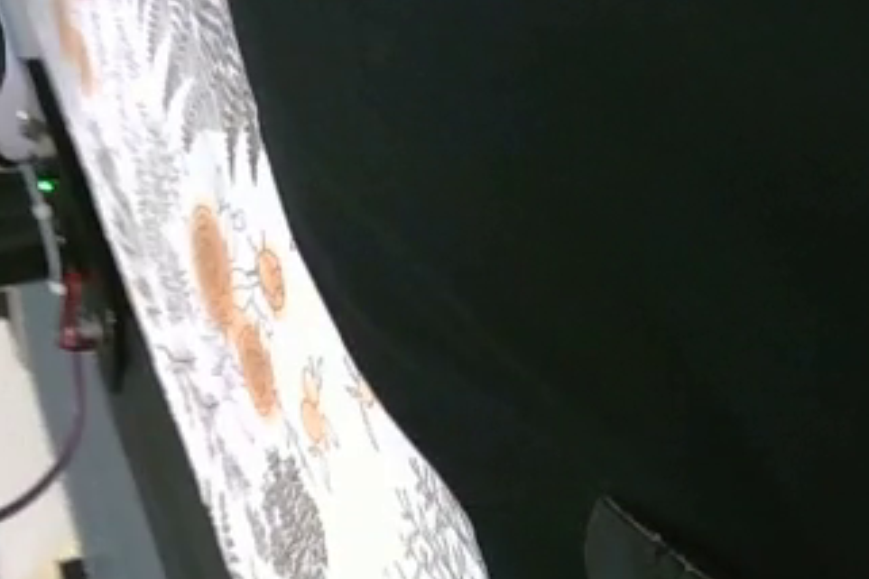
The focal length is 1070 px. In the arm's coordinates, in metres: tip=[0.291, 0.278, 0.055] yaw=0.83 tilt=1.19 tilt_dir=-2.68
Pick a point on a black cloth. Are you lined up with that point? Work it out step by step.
Black cloth: at (705, 66)
Spot straight below the gripper: (511, 460)
Gap right in the image: about 0.021 m
Gap up in the image: about 0.064 m
Image right, in the arm's axes = (cos(yaw), sin(yaw)) = (cos(0.83), sin(0.83)) = (0.675, 0.738)
Image up, in the arm's axes = (-sin(yaw), cos(yaw)) = (-0.738, 0.675)
Move = gap right * image right + gap up * image up = 0.021 * (0.675, 0.738) + 0.064 * (-0.738, 0.675) = (-0.033, 0.059) m
Target = tip + move = (0.291, 0.278) + (-0.033, 0.059) = (0.258, 0.337) m
Length of the move = sqrt((-0.033)^2 + 0.059^2) = 0.068 m
Lined up (within 0.02 m)? 0.068 >= 0.02, so no
